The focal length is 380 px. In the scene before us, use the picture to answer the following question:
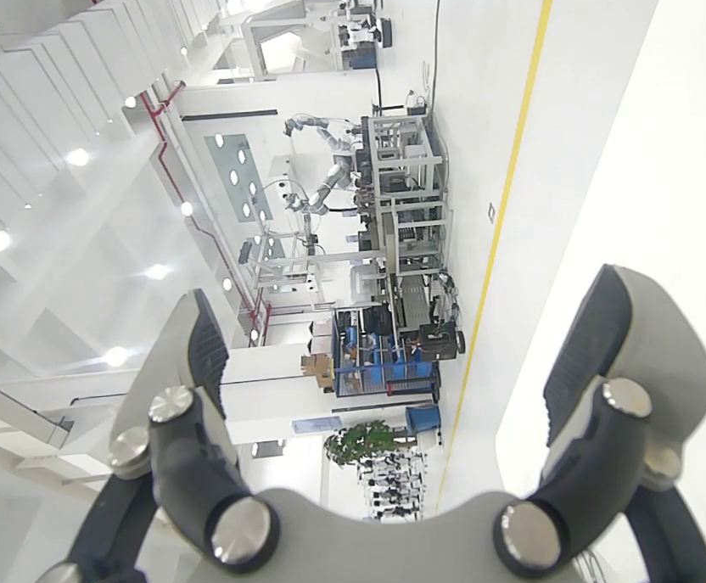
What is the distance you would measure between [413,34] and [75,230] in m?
4.73

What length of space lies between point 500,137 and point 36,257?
5.00 m

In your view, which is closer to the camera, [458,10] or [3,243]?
[458,10]

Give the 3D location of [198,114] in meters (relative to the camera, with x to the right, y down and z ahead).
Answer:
(-2.571, -3.030, 6.487)

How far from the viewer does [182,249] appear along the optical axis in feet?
22.19

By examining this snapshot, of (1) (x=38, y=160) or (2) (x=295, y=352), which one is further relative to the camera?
(2) (x=295, y=352)

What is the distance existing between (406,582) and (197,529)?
0.04m

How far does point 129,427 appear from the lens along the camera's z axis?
3.62 inches

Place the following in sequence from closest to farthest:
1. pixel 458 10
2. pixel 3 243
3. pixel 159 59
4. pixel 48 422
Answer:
pixel 458 10 → pixel 3 243 → pixel 159 59 → pixel 48 422

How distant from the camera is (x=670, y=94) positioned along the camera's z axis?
0.24m

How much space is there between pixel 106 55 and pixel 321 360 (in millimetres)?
4645

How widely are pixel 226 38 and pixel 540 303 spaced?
6.83m

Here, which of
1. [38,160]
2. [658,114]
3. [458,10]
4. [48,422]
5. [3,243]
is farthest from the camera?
[48,422]

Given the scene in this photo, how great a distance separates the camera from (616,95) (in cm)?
121.3

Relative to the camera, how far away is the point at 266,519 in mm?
65

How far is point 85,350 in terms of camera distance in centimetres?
580.3

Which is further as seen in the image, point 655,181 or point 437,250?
point 437,250

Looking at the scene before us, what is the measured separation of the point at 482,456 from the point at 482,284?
1799mm

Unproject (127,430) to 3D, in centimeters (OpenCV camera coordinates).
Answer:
(-4.8, 3.0, 9.1)

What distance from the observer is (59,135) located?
403.7cm

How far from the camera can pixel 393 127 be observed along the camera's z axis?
4.29 metres

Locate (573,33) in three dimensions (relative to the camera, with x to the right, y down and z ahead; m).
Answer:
(0.926, -1.084, 1.416)

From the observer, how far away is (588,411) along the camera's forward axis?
0.07m
